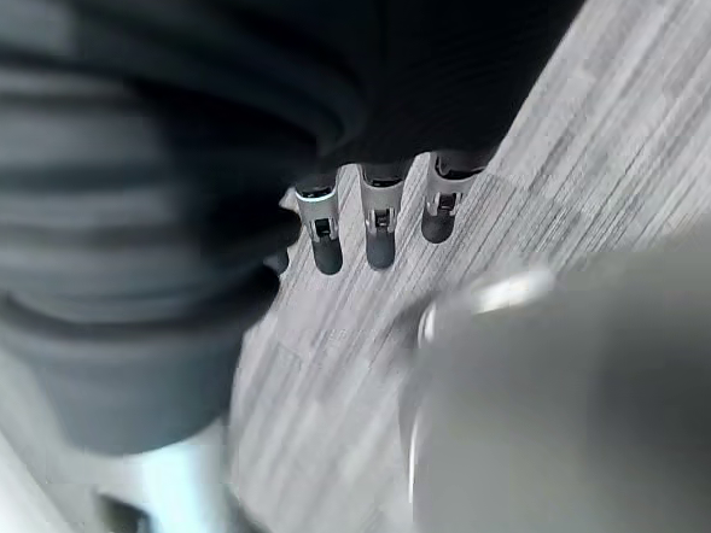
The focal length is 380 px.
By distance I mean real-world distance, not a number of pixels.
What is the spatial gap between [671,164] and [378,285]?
0.411m

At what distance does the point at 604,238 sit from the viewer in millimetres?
511

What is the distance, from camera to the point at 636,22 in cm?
47.8

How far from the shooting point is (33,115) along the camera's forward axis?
0.132 feet

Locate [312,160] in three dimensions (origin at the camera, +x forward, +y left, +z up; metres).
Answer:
(0.073, 0.008, 0.020)

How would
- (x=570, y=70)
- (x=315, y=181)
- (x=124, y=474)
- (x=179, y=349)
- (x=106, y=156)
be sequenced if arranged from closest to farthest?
(x=106, y=156), (x=179, y=349), (x=124, y=474), (x=315, y=181), (x=570, y=70)

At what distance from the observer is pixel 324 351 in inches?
28.80

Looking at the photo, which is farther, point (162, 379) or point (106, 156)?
point (162, 379)

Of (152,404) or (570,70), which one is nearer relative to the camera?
(152,404)

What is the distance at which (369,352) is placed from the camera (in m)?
0.688

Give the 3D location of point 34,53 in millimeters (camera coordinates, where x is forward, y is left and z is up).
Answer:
(37, 31, 21)

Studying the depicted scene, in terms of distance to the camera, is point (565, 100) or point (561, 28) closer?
point (561, 28)

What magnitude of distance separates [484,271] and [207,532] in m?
0.518

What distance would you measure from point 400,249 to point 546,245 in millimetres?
211

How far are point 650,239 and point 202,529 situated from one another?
566 millimetres

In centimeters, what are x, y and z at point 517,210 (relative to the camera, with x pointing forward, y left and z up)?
(55.2, -22.5, 7.7)

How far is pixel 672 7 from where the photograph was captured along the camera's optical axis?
46.3cm

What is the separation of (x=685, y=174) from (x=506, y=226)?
0.651 ft

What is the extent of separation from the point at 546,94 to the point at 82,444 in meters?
0.598

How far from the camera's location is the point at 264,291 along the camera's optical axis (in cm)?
8.1

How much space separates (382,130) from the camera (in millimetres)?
79

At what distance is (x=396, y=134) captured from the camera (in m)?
0.081

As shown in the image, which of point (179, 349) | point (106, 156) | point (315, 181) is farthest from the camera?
point (315, 181)
